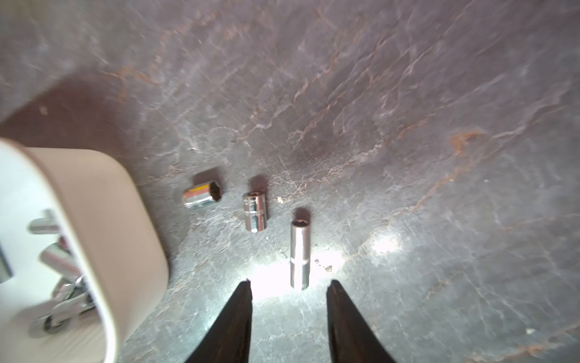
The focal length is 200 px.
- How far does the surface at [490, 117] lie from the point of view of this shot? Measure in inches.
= 5.0
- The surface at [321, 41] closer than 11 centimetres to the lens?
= no
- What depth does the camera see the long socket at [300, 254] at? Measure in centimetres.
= 15.1
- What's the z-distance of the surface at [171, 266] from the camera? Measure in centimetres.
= 18.9
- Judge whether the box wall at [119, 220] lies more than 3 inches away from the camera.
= yes
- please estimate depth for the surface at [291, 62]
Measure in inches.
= 5.7
